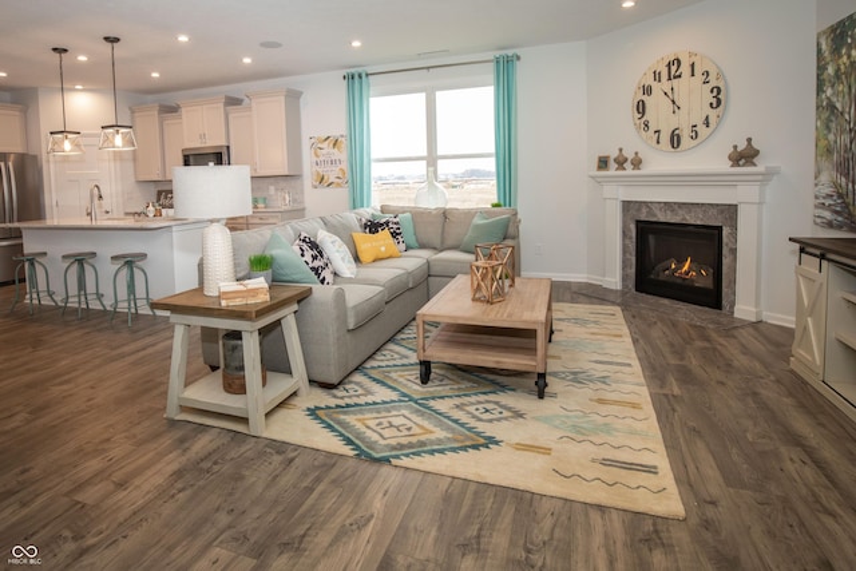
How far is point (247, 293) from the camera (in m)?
2.733
